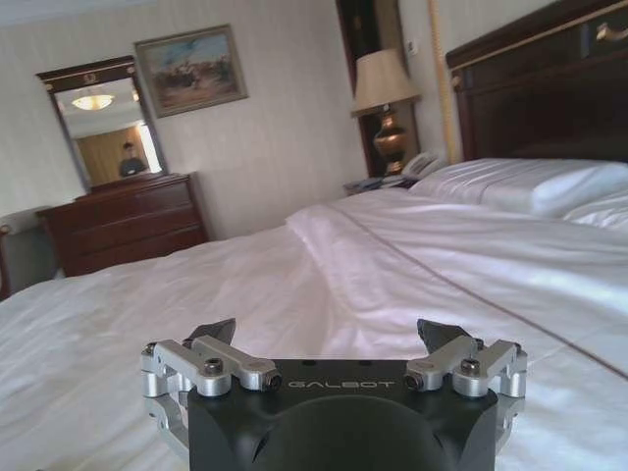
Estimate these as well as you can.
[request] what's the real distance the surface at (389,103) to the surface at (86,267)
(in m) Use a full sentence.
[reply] The segment joining the surface at (389,103) and the surface at (86,267) has a length of 2.51m.
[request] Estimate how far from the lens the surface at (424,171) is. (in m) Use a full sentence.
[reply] The scene depth at the surface at (424,171) is 2.02m.
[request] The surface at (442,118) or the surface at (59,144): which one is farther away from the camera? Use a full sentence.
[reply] Out of the surface at (442,118) and the surface at (59,144), the one further from the camera is the surface at (59,144).
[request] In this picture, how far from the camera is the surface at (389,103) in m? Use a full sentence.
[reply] The range from the camera to the surface at (389,103) is 2.20m.
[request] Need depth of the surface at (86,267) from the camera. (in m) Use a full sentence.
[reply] The image puts the surface at (86,267) at a depth of 2.95m.
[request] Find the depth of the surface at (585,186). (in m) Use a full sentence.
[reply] Relative to the camera, the surface at (585,186) sits at a depth of 1.09m.
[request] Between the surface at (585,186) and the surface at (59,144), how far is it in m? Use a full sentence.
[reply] The actual distance between the surface at (59,144) and the surface at (585,186) is close to 3.59m.
